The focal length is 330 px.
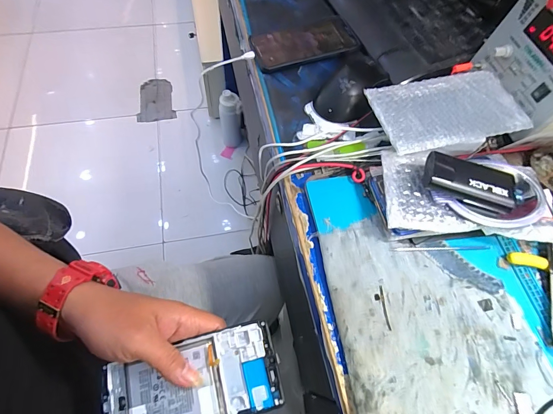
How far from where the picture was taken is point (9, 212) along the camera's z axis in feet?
1.45

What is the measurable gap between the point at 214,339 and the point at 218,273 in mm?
284

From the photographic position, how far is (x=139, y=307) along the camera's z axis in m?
0.28

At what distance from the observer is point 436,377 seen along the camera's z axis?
0.32m

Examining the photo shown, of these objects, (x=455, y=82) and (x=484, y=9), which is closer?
(x=455, y=82)

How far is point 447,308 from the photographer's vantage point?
34.3 centimetres

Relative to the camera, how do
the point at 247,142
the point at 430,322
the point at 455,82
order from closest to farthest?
the point at 430,322
the point at 455,82
the point at 247,142

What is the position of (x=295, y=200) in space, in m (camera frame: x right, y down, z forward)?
(0.022, -0.009, 0.394)

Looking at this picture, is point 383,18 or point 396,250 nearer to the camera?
point 396,250

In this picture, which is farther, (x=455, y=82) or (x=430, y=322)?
(x=455, y=82)

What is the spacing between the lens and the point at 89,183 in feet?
4.69

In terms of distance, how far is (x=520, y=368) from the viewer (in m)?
0.32

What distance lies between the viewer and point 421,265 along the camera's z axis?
0.36 metres

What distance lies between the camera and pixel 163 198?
4.128 feet

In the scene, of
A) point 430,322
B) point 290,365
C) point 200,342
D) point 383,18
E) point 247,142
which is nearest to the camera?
point 200,342

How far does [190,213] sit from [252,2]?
2.772ft

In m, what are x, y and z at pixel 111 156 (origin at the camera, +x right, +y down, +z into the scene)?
(-0.748, -0.233, 1.434)

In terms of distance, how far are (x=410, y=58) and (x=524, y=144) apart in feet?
0.62

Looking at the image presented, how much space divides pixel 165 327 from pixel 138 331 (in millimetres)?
27

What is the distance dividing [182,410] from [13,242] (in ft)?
0.77

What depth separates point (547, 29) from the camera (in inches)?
14.60

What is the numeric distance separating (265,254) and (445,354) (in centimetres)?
38.3

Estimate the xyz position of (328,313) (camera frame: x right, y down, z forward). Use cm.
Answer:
(5.1, 10.6, 34.0)
